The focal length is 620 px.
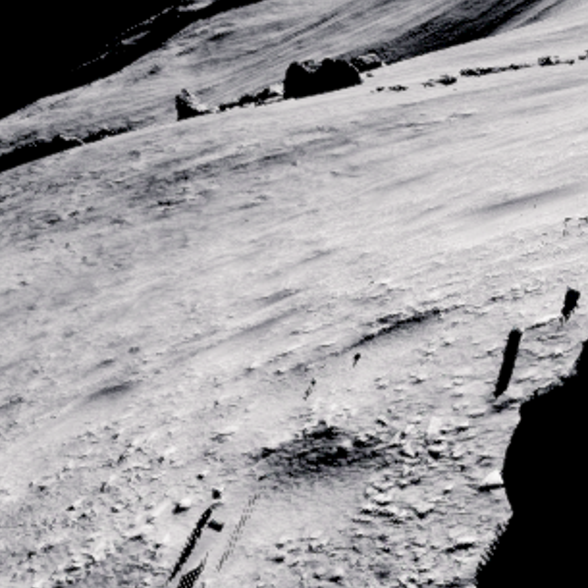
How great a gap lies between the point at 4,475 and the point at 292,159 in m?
15.3

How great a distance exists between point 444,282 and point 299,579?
2313mm

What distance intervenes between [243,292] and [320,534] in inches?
219

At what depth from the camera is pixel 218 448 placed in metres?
2.79

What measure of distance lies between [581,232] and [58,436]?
154 inches

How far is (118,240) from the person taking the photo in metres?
17.1

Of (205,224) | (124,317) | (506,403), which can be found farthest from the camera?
(205,224)

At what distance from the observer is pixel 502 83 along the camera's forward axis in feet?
72.8

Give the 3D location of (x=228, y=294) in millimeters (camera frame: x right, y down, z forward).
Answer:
(-776, 33, 7492)

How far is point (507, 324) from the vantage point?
95.1 inches

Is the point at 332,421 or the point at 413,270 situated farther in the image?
the point at 413,270

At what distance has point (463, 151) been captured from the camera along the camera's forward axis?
10709 millimetres

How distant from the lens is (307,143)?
20.4m

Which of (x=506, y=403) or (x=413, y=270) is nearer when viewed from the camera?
(x=506, y=403)

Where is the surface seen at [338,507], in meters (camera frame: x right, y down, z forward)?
(0.14, 0.67, 1.86)

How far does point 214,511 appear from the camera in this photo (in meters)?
2.25

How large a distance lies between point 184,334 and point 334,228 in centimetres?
287

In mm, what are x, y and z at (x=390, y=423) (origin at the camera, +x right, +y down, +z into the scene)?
(350, 473, 2179)

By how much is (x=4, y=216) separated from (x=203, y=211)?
22018 millimetres

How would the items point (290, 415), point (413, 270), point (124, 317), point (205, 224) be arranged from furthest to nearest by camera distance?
point (205, 224) > point (124, 317) > point (413, 270) > point (290, 415)

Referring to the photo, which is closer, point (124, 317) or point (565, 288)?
point (565, 288)

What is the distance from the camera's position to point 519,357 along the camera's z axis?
213 cm

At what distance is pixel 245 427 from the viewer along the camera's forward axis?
2861 millimetres
